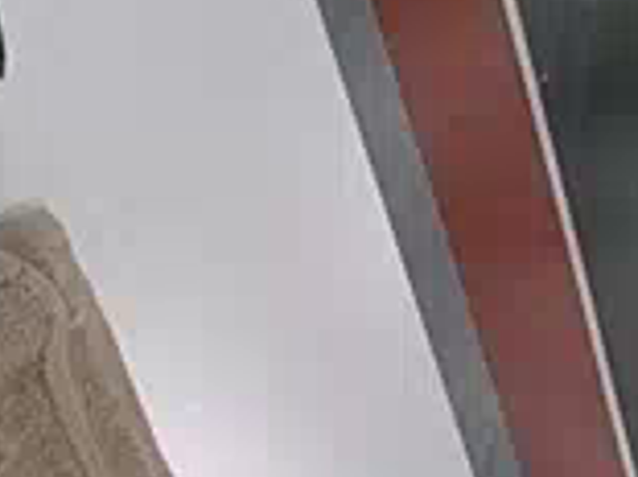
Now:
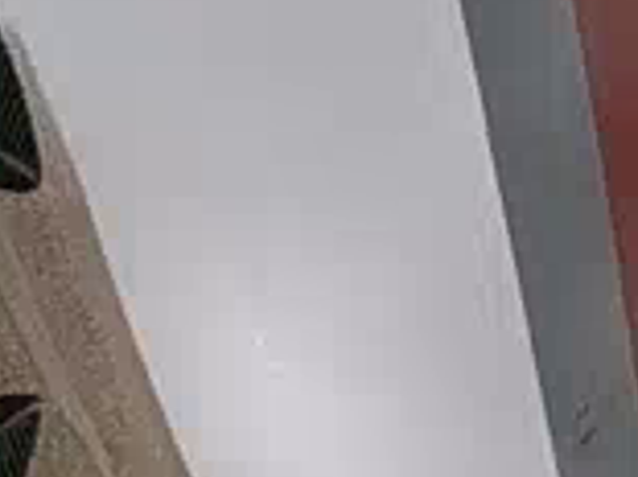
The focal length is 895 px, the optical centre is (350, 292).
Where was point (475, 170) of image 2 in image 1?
[393, 267]
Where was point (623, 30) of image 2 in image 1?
[449, 115]
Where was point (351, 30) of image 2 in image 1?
[287, 166]
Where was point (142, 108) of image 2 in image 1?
[141, 254]
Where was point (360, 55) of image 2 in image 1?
[295, 185]
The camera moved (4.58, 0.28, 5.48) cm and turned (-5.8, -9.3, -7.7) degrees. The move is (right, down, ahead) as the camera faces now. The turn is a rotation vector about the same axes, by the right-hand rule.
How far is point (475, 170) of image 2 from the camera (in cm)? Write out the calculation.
Same point in image 1: (393, 267)
Lens distortion: small
Corrected for the turn = (393, 267) rotated by (5.8, 9.3, 7.7) degrees = (551, 190)
Disparity in x = 551 - 475 = 76 px
Pixels from centre = 551 - 350 = 201 px
Depth = (focal length * move right - pixels from centre * move ahead) / disparity = (895 * 4.58 - 201 * 5.48) / 76 = (4099.1 - 1101.48) / 76 = 2997.62 / 76 = 39.4 cm
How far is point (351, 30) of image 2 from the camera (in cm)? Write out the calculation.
Same point in image 1: (287, 166)
Lens distortion: small
Corrected for the turn = (287, 166) rotated by (5.8, 9.3, 7.7) degrees = (457, 74)
Disparity in x = 457 - 351 = 106 px
Pixels from centre = 457 - 350 = 107 px
Depth = (focal length * move right - pixels from centre * move ahead) / disparity = (895 * 4.58 - 107 * 5.48) / 106 = (4099.1 - 586.36) / 106 = 3512.74 / 106 = 33.1 cm
